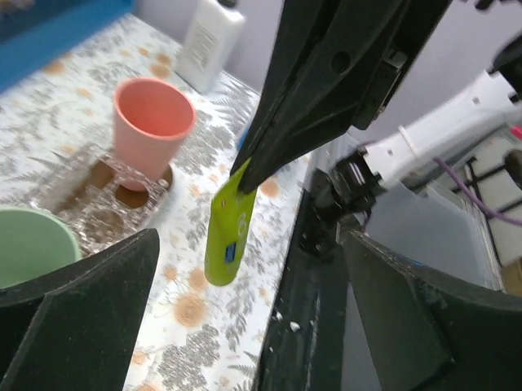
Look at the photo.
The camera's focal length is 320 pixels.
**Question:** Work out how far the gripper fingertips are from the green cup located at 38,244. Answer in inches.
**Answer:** The fingertips are 8 in from the green cup located at 38,244.

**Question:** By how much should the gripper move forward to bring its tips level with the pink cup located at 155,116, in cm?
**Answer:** Around 25 cm to go.

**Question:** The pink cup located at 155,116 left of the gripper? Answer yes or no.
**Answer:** Yes.

